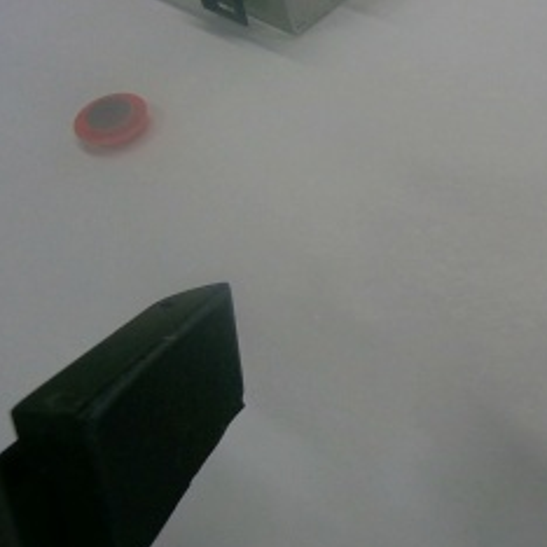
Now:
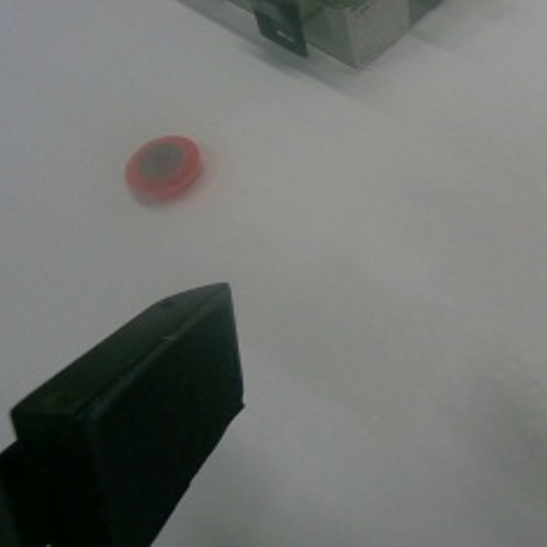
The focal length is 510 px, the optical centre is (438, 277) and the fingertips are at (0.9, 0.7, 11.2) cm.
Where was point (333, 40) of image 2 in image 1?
[271, 10]
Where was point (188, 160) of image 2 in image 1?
[135, 115]
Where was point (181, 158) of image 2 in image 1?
[129, 113]
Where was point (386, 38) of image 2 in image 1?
[321, 7]
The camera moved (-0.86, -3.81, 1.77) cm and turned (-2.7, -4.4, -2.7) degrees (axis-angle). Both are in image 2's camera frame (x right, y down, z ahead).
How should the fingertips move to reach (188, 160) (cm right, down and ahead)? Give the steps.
Match in image 1: (135, 115)
Lens distortion: small
With the camera's turn undone = (135, 115) rotated by (2.7, 4.4, 2.7) degrees = (190, 82)
Disparity in y = 82 - 160 = -78 px
Pixels from centre = 82 - 277 = -195 px
Depth = (focal length * move down - pixels from centre * move ahead) / disparity = (510 * (-3.81) - (-195) * 1.77) / (-78) = (-1943.1 - (-345.15)) / (-78) = -1597.95 / (-78) = 20.5 cm
Right of the camera = (x - centre x) * depth / focal length = (188 - 438) * 20.5 / 510 = -10.0 cm
Down from the camera = (y - centre y) * depth / focal length = (160 - 277) * 20.5 / 510 = -4.7 cm
Offset = (right, down, depth) - fingertips = (-10.0, -4.7, 20.5) - (0.9, 0.7, 11.2) = (-10.9, -5.4, 9.3) cm
Between the fingers? no
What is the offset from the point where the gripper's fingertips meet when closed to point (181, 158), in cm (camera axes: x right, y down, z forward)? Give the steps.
Match in image 1: (129, 113)
Lens distortion: small
With the camera's turn undone = (129, 113) rotated by (2.7, 4.4, 2.7) degrees = (184, 80)
Disparity in y = 80 - 158 = -78 px
Pixels from centre = 80 - 277 = -197 px
Depth = (focal length * move down - pixels from centre * move ahead) / disparity = (510 * (-3.81) - (-197) * 1.77) / (-78) = (-1943.1 - (-348.69)) / (-78) = -1594.41 / (-78) = 20.4 cm
Right of the camera = (x - centre x) * depth / focal length = (181 - 438) * 20.4 / 510 = -10.3 cm
Down from the camera = (y - centre y) * depth / focal length = (158 - 277) * 20.4 / 510 = -4.8 cm
Offset = (right, down, depth) - fingertips = (-10.3, -4.8, 20.4) - (0.9, 0.7, 11.2) = (-11.2, -5.5, 9.2) cm
Between the fingers? no
